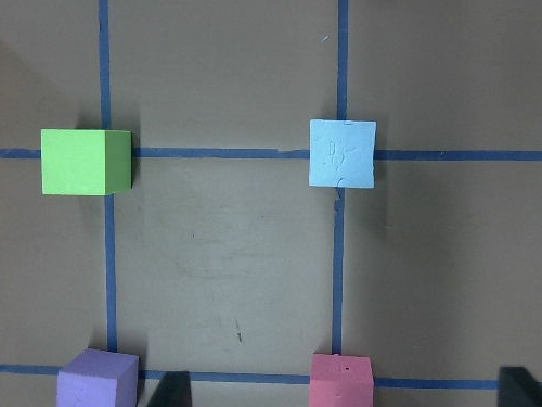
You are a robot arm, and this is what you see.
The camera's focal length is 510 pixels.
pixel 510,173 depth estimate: 0.518 meters.
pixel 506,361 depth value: 0.547 meters.
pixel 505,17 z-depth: 0.500 meters.
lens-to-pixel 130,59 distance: 0.555 meters.
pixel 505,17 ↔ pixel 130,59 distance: 0.395 meters.
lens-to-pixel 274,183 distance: 0.553 meters.
